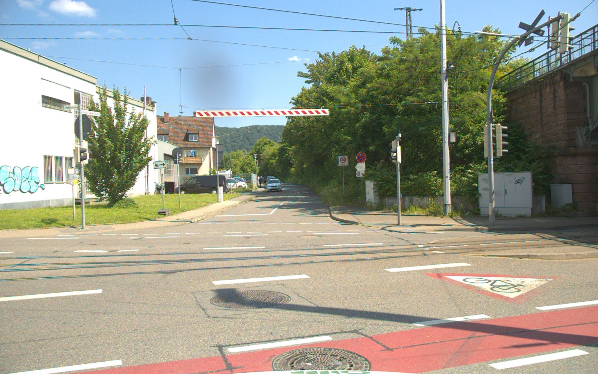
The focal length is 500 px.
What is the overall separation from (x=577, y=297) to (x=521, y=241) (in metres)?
5.39

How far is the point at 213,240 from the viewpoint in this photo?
47.7 ft

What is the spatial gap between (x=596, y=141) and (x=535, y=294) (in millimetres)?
16389

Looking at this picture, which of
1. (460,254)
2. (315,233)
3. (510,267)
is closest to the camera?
(510,267)

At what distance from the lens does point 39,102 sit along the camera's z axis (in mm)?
28539

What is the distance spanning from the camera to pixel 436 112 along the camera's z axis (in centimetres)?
2340

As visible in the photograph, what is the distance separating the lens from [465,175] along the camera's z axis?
23.8 metres

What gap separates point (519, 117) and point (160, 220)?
59.0 feet

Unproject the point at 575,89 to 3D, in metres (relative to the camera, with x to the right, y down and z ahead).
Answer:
(11.25, -3.74, 20.83)

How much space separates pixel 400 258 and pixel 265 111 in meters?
12.2

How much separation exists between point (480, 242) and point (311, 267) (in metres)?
5.05

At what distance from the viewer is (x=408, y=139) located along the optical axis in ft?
85.1

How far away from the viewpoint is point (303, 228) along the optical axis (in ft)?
59.9

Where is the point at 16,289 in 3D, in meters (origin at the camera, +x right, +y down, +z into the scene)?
(-4.17, 1.46, 7.30)

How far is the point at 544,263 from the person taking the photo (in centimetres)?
890

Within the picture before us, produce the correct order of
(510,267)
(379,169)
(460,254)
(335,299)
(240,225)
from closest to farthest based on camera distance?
(335,299)
(510,267)
(460,254)
(240,225)
(379,169)

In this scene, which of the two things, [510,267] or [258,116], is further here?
[258,116]

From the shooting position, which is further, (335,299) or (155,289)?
(155,289)

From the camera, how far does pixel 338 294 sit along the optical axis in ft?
22.3

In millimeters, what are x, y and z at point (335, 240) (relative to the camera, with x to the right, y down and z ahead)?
(852, 1473, 13710)

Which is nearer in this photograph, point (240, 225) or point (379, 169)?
point (240, 225)

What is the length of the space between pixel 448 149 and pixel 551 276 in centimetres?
1390

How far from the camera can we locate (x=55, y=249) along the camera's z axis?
12.6m
